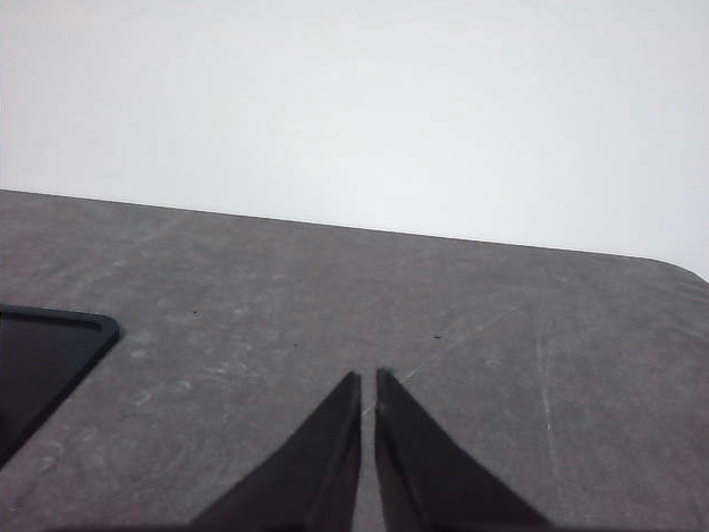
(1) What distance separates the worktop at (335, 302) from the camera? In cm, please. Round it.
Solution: 52 cm.
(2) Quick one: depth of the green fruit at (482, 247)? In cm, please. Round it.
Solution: I don't see a green fruit.
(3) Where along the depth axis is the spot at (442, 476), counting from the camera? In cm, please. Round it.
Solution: 8 cm.
